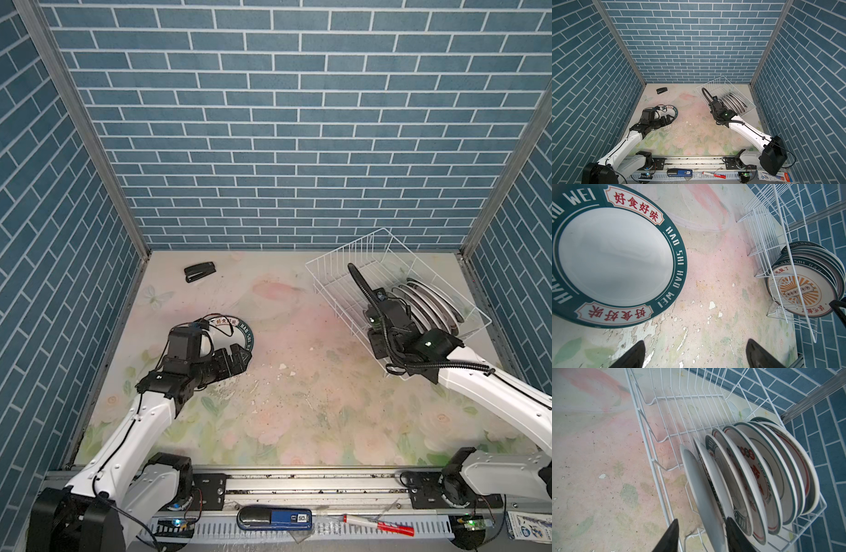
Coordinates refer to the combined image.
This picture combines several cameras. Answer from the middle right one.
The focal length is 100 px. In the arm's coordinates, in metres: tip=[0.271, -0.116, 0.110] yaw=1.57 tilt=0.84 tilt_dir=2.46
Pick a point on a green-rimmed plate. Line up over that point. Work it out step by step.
Green-rimmed plate: pixel (615, 255)
Going straight down, the gripper lands at: (659, 324)
Offset right in the image: about -0.069 m
Offset up in the image: about 0.099 m
Image right, in the arm's axes = (cos(yaw), sin(yaw)) = (cos(1.57), sin(1.57)) = (0.001, 1.000)
Image up, in the arm's axes = (-sin(yaw), cos(yaw)) = (-1.000, 0.001)
Move = offset right * image right + offset up * image up = -0.069 * (0.001, 1.000) + 0.099 * (-1.000, 0.001) = (-0.099, -0.069) m
Target = tip + move = (0.271, -0.116) + (-0.099, -0.069) = (0.172, -0.185) m
Distance to move = sqrt((-0.099)^2 + (-0.069)^2) = 0.121 m
Already lined up (within 0.02 m)? 0.121 >= 0.02, so no
